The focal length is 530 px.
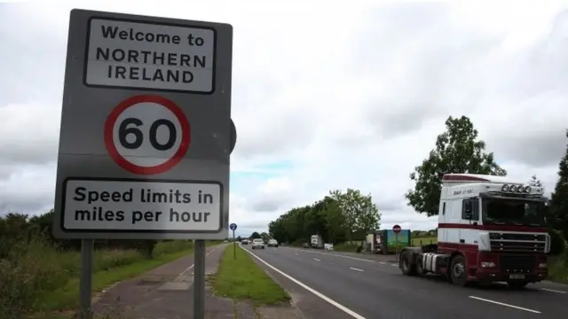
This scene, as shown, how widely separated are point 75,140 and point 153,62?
63 centimetres

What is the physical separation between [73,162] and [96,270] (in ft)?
62.4

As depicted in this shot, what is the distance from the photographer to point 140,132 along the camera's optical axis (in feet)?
9.84

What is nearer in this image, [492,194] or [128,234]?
[128,234]

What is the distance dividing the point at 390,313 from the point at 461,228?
7.71 m

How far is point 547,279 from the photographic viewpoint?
74.4 feet

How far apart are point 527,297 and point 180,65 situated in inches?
596

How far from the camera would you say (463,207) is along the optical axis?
18016 millimetres

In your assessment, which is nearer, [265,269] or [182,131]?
[182,131]

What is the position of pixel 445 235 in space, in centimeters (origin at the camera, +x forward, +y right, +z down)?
(1972, 606, 284)

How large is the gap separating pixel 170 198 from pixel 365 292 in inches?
545

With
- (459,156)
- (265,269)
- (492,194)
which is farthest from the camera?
(459,156)

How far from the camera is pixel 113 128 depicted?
9.71 feet

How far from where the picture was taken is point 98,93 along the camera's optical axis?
298 centimetres

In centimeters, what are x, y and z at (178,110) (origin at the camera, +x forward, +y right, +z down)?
(308, -61, -29)

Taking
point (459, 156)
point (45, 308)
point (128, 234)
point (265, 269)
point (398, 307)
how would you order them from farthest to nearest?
1. point (459, 156)
2. point (265, 269)
3. point (398, 307)
4. point (45, 308)
5. point (128, 234)

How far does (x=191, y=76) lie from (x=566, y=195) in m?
26.1

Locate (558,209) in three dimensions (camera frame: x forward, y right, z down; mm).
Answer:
(25578, 13324, 2432)

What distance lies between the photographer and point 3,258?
31.0 feet

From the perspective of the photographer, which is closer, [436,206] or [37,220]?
[37,220]

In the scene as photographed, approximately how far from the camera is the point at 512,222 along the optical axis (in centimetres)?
1736

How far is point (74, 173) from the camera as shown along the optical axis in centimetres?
294

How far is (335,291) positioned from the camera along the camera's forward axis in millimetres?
16391
